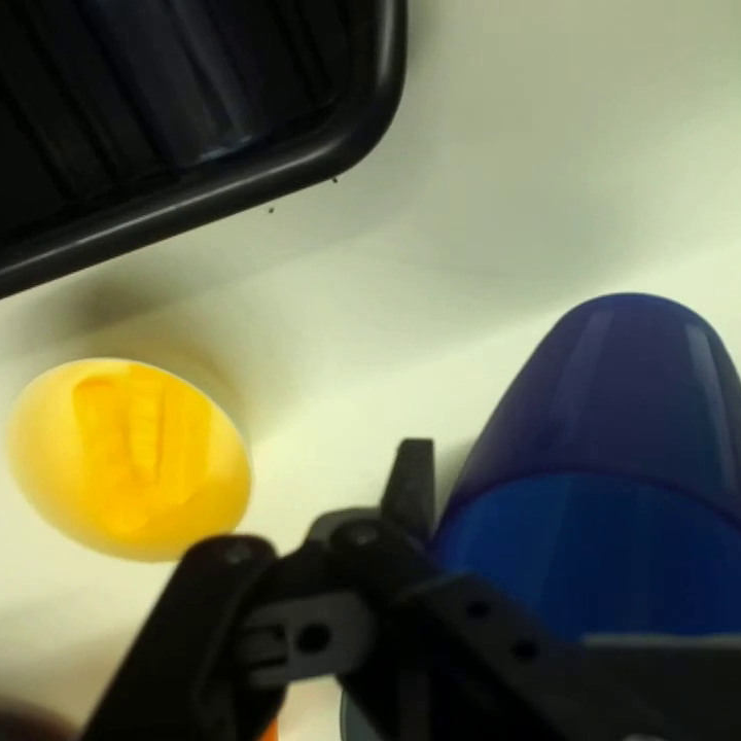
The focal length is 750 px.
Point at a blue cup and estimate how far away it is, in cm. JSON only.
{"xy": [626, 412], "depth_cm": 14.6}
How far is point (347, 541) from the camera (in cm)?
11.6
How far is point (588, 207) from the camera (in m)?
0.249
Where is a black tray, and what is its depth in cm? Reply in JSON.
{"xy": [327, 154], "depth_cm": 21.0}
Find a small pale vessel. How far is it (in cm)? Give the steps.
Location: (38, 444)
Edges: (15, 410), (245, 511)
Apparent span = √((245 − 15)² + (511 − 410)²) = 251 px
Physical span ≈ 8.2 cm
Depth = focal length × physical span / apparent span = 750 × 8.2 / 251 = 24.5 cm
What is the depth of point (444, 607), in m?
0.092
